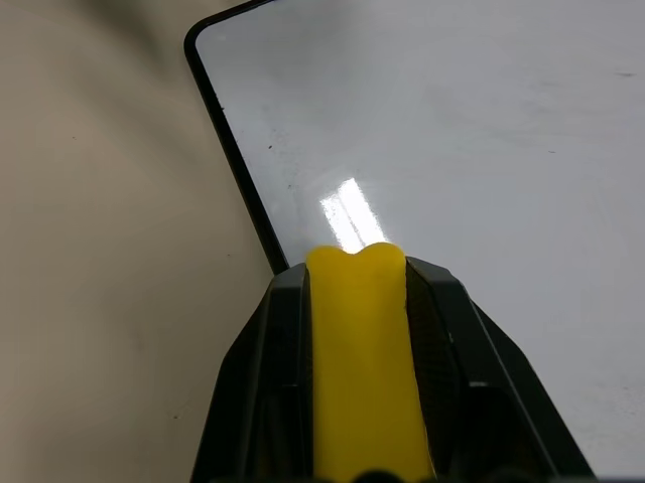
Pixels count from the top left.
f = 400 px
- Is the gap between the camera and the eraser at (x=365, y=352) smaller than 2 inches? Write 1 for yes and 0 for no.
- 0
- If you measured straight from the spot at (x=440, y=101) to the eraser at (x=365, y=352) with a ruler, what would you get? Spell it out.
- four inches
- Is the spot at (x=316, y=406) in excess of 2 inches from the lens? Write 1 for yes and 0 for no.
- 1
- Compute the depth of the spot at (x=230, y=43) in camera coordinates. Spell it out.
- six inches
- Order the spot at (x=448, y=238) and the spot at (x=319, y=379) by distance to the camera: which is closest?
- the spot at (x=319, y=379)
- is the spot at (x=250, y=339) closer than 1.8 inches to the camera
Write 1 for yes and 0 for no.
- 0
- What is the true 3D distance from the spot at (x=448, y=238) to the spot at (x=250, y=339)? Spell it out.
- three inches
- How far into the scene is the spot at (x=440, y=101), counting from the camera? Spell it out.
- six inches
